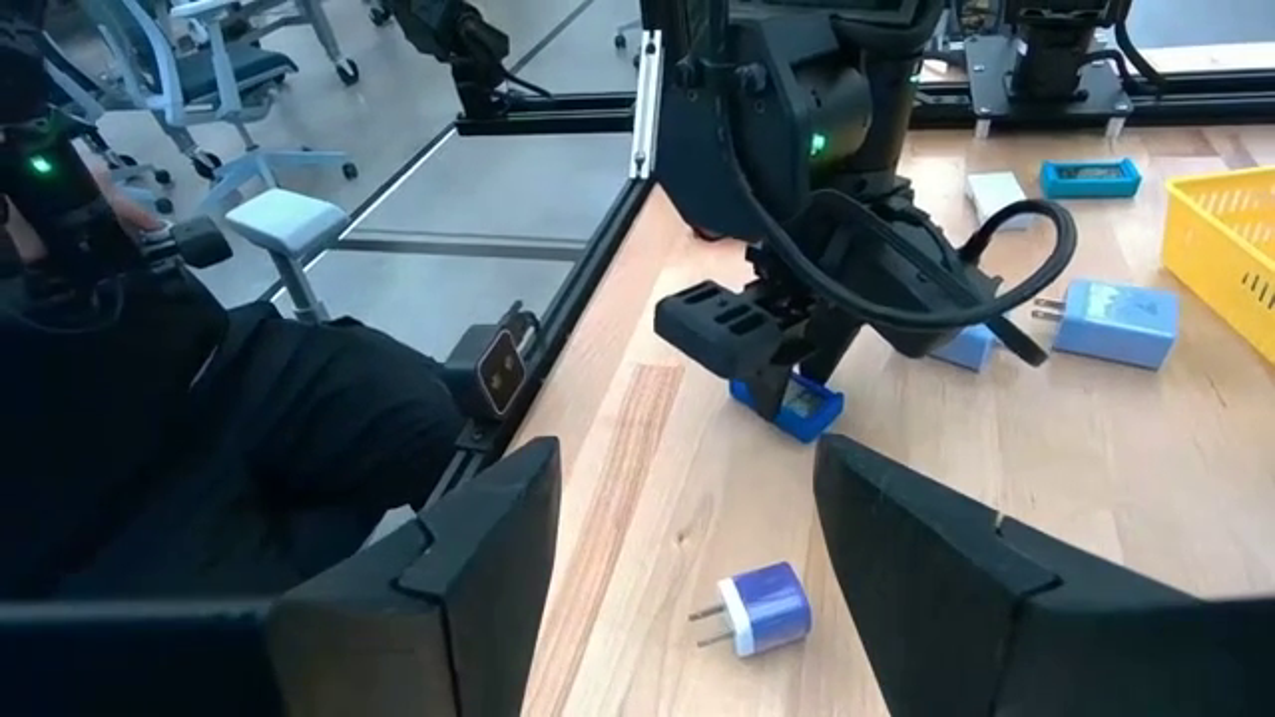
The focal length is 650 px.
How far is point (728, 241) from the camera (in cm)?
54.6
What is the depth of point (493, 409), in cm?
40.0
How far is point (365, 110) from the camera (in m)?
3.502
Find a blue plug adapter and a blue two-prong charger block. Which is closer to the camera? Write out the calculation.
Blue plug adapter: at (1118, 319), depth ≈ 37.1 cm
Blue two-prong charger block: at (1072, 180), depth ≈ 51.5 cm
Depths: 37.1 < 51.5
Answer: blue plug adapter
